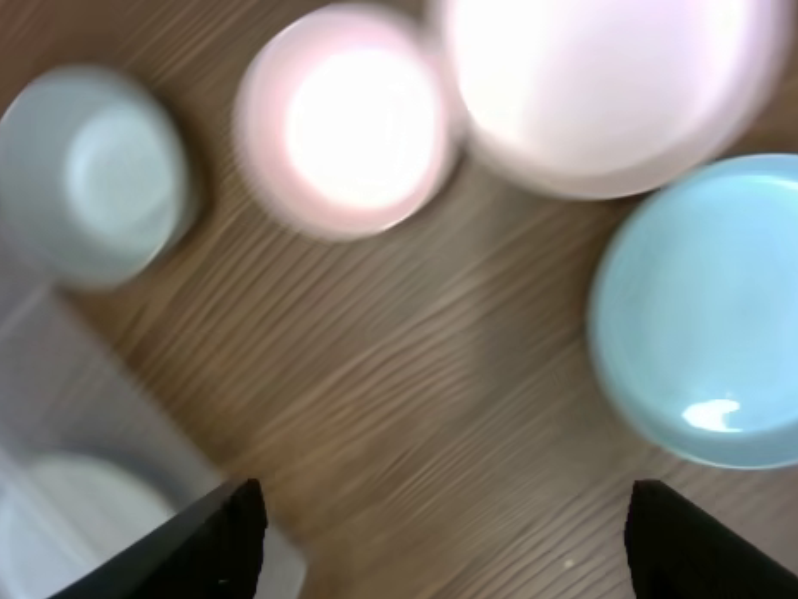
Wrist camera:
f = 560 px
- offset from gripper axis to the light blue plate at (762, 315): right by 19.8 cm; down by 7.4 cm
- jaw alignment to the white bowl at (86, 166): left by 23.6 cm; up by 0.3 cm
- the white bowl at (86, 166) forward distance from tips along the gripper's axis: 30.4 cm
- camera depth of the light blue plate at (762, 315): 33.9 cm
